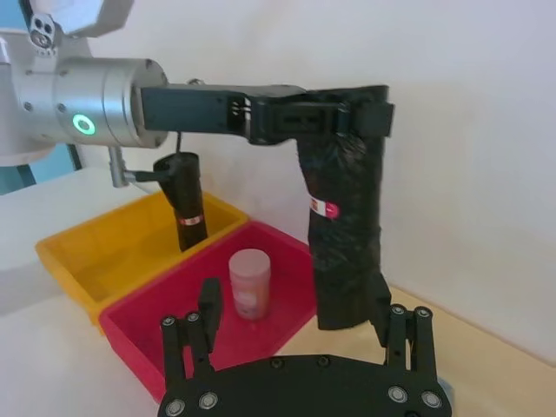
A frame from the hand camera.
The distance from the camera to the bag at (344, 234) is 8.4 inches.
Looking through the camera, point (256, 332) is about 16.6 inches away.
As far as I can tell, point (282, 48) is 14.5 inches from the camera.
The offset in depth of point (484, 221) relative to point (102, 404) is -2.1 inches.
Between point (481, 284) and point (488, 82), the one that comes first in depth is point (488, 82).
